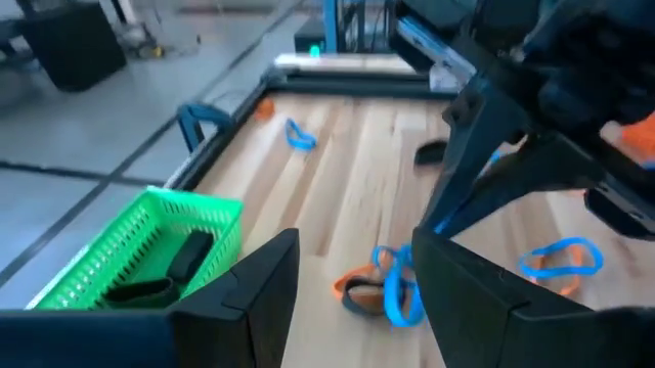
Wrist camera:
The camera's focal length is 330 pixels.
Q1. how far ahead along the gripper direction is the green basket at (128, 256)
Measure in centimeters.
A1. 17.1 cm

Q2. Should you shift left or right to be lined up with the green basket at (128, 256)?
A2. left

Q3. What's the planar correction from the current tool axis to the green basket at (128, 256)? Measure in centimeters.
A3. left 19.9 cm / down 11.1 cm

